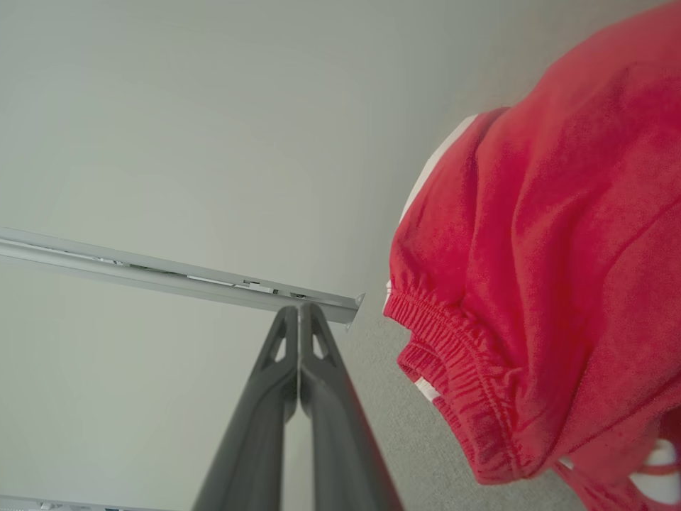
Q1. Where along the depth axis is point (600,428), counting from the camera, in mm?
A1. 110 mm.

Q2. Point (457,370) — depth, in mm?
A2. 151 mm.

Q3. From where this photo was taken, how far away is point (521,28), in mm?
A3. 293 mm.

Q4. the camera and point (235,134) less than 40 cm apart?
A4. No.

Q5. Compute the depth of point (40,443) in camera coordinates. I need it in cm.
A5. 83.2 cm.

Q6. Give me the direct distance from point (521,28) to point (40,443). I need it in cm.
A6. 131.7 cm.

